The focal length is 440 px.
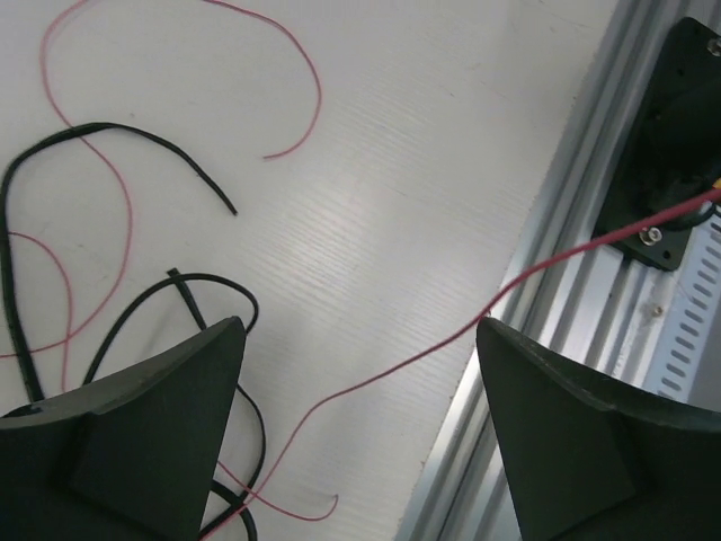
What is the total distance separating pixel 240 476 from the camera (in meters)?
0.26

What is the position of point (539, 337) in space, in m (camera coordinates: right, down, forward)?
(0.122, 0.042, 0.306)

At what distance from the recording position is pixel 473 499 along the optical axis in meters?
0.29

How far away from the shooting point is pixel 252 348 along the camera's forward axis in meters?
0.27

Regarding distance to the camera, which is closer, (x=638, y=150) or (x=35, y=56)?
(x=35, y=56)

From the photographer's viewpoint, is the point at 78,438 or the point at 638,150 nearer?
the point at 78,438

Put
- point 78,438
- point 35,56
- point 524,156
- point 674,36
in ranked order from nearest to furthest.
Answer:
point 78,438, point 35,56, point 524,156, point 674,36

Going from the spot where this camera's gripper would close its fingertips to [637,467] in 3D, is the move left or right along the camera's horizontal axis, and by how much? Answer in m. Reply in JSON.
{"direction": "right", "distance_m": 0.042}

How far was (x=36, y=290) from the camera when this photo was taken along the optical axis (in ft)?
0.81

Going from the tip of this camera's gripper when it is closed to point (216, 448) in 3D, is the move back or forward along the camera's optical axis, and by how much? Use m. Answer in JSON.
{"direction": "back", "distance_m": 0.025}

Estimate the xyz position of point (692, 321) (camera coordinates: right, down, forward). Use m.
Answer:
(0.248, 0.033, 0.329)

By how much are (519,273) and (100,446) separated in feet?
0.93

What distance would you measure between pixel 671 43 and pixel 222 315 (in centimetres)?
39.3

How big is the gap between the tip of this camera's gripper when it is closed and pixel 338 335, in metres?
0.13

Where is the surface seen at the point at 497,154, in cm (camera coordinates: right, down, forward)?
(9.5, -8.7, 31.3)

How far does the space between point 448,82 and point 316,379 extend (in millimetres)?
222

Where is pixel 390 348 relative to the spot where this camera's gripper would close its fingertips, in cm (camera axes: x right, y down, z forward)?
(1.9, 2.9, 13.5)

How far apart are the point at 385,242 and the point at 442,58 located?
141 mm

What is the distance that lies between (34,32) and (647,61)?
16.76 inches

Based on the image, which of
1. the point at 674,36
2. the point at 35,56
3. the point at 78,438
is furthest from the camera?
the point at 674,36

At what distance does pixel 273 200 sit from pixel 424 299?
11.6cm

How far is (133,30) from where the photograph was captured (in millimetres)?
272

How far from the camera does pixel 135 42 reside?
27.1 cm

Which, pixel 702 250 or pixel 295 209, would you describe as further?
pixel 702 250

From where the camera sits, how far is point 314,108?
29.0cm

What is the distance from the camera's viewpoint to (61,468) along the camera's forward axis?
0.06 metres

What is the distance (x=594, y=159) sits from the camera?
33.1 centimetres
